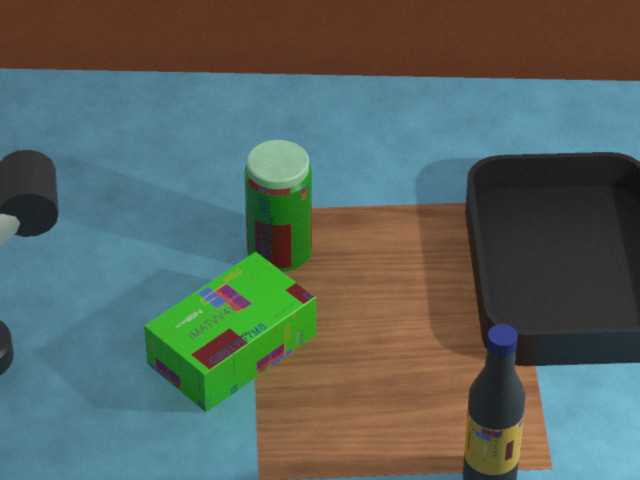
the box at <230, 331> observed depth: 2.32 m
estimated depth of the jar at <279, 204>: 2.39 m
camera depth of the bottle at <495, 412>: 2.13 m
